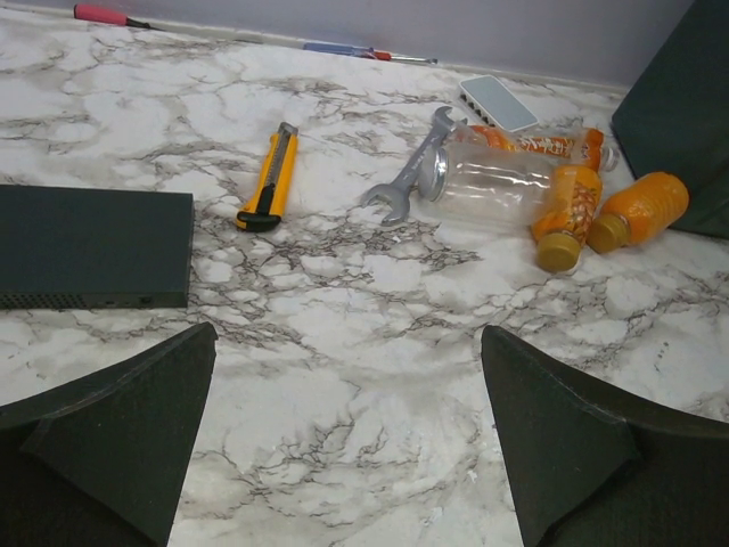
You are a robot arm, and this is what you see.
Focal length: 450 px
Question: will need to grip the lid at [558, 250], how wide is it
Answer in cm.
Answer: I'd put it at 3.9 cm.

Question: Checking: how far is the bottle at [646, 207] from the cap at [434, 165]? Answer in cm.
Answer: About 24.2 cm, straight-line.

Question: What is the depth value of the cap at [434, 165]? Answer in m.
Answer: It's roughly 0.432 m from the lens.

